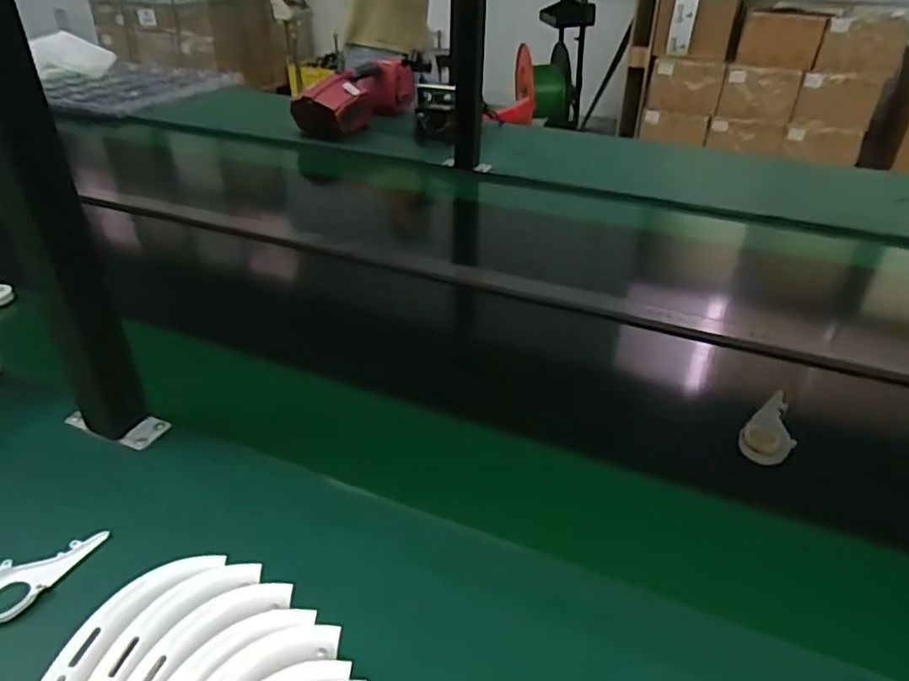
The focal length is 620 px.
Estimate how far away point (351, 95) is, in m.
1.47
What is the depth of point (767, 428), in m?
0.62
